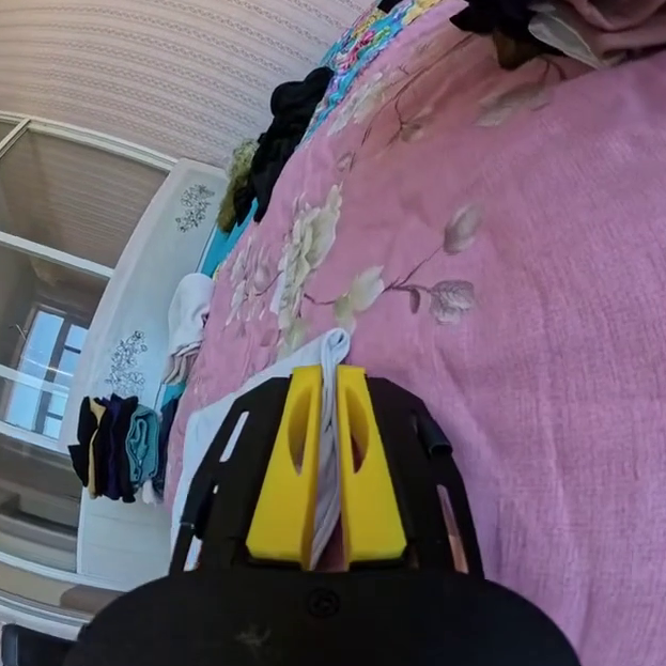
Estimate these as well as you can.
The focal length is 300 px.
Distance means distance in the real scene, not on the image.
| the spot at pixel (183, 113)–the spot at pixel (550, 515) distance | 2.203 m |
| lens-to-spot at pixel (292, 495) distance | 0.066 m |
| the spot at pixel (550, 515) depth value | 0.077 m |
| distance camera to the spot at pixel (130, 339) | 1.373 m |
